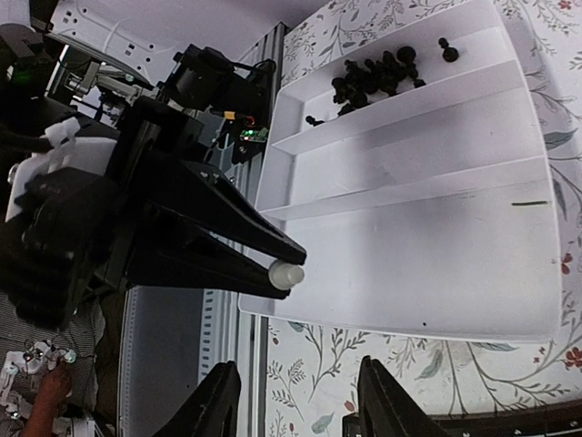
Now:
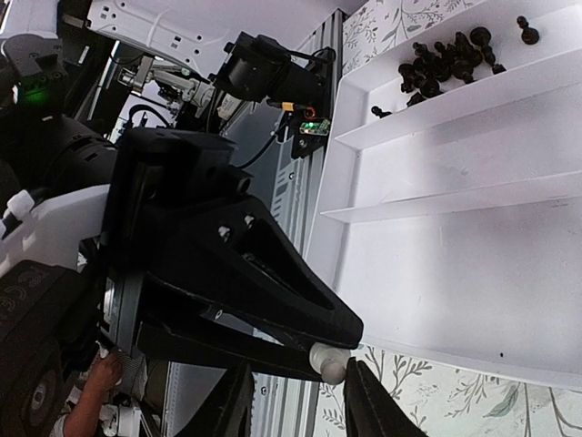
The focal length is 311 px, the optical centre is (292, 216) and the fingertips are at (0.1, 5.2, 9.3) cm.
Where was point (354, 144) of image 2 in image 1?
[289, 150]
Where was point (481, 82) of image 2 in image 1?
[402, 95]
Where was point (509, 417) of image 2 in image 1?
[438, 377]
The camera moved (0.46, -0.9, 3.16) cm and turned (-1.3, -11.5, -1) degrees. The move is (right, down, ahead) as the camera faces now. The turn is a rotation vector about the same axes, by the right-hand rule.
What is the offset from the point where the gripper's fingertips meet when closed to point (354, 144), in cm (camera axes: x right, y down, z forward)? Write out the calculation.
Same point in image 1: (289, 150)
Lens distortion: small
Without the rotation = (289, 150) rotated by (1.3, 11.5, 1) degrees = (354, 142)
Parallax in y = 142 - 144 = -2 px, too small to triangulate
Depth ~ 30.7 cm
Right of the camera ~ 6.3 cm
Down from the camera ~ -7.3 cm
Offset = (right, down, depth) - fingertips = (6.3, -7.3, 30.7) - (0.1, 5.2, 9.3) = (6.2, -12.5, 21.4) cm
Between the fingers? no
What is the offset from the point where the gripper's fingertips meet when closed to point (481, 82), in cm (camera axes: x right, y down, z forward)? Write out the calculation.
Same point in image 1: (402, 95)
Lens distortion: too large to triangulate
Depth ~ 17.4 cm
Right of the camera ~ 13.1 cm
Down from the camera ~ -9.3 cm
Offset = (right, down, depth) - fingertips = (13.1, -9.3, 17.4) - (0.1, 5.2, 9.3) = (13.0, -14.5, 8.1) cm
Between the fingers? no
